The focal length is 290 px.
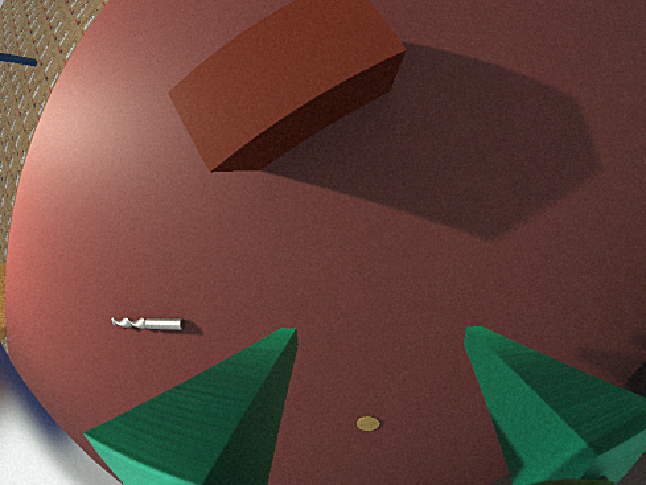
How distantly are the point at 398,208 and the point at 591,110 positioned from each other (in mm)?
197

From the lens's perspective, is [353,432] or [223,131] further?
[353,432]

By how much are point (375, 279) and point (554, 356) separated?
0.678ft

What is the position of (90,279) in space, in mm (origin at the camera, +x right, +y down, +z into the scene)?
(-260, 38, 242)

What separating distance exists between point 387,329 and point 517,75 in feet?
0.728

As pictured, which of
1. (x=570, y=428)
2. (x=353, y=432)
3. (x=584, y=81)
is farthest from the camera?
(x=353, y=432)

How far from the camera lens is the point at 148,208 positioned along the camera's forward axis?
21.1 cm

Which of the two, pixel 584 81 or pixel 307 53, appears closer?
pixel 307 53

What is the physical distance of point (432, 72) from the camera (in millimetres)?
161

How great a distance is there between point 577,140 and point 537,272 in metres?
0.117

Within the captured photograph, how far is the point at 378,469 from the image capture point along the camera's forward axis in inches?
10.25

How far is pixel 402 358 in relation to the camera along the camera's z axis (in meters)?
0.216

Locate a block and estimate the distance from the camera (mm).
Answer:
(288, 78), 111 mm

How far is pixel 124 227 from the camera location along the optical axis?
0.720 feet

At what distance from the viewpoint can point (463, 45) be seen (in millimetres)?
152

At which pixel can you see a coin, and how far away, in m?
[367, 423], 0.237 m

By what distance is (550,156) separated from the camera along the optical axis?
0.528 ft

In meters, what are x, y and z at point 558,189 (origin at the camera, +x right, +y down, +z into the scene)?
(0.181, -0.043, 0.166)

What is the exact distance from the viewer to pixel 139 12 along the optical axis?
0.555ft
